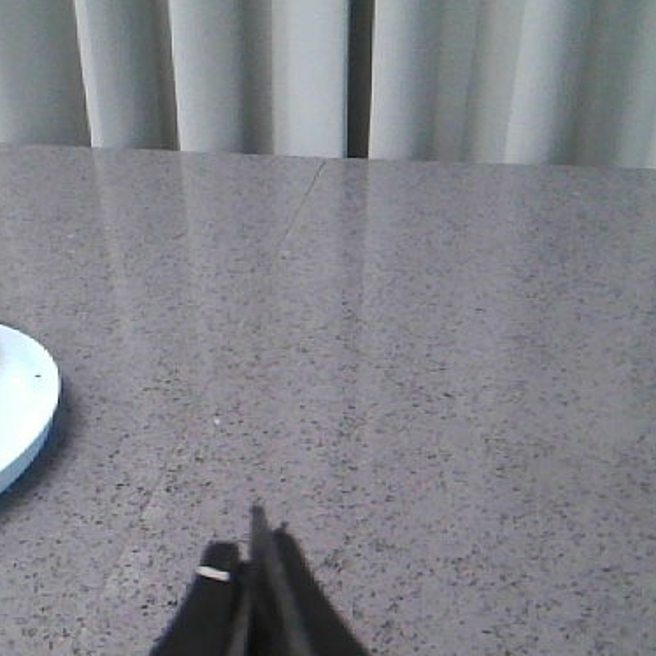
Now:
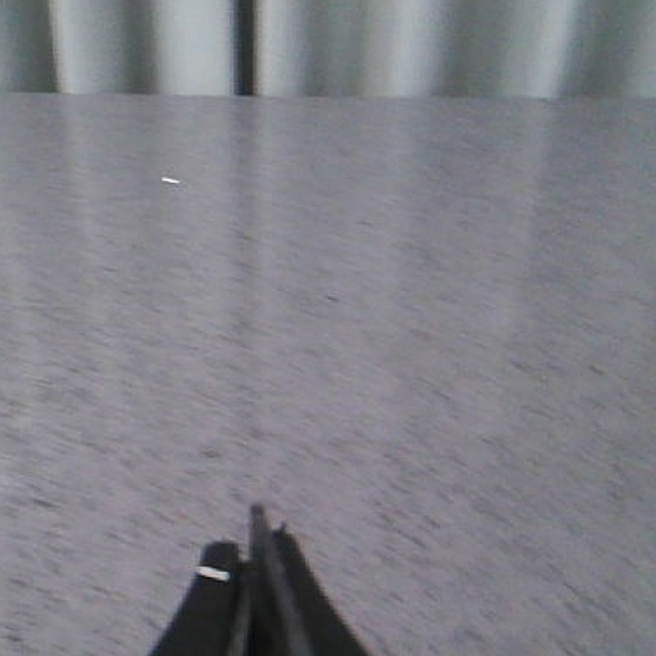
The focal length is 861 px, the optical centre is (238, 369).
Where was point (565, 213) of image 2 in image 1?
out of view
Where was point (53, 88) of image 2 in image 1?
[172, 146]
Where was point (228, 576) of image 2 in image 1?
on the gripper
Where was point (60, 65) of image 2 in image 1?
[179, 121]
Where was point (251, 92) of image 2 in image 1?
[363, 155]
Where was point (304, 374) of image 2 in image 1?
[420, 479]
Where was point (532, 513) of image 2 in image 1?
[651, 652]
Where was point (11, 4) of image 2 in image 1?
[136, 64]
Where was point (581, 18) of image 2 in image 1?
out of view
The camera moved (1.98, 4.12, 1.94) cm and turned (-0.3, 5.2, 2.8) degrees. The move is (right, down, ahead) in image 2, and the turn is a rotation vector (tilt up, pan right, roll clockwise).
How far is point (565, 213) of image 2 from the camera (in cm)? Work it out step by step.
Same point in image 1: out of view, so can't triangulate
Depth by eye ≈ 50.2 cm
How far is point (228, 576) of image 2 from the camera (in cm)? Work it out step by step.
Same point in image 1: it moves with the camera, so can't triangulate
Depth by eye ≈ 9.9 cm
